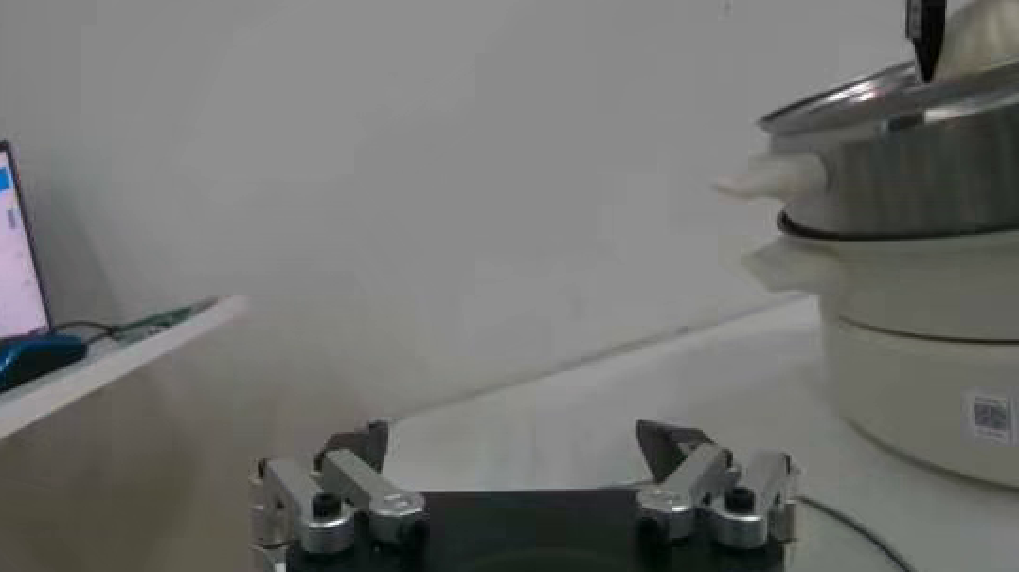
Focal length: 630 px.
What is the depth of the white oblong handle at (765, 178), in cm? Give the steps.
Actual span ≈ 6.3 cm
Edges: (718, 181), (826, 176)
Span in pixels = √((826 - 718)² + (181 - 176)²) = 108 px
Depth = focal length · actual span / span in pixels = 630 · 6.3 / 108 = 36.8 cm
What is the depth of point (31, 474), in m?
0.87
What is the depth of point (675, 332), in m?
0.71
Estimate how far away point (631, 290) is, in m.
0.71
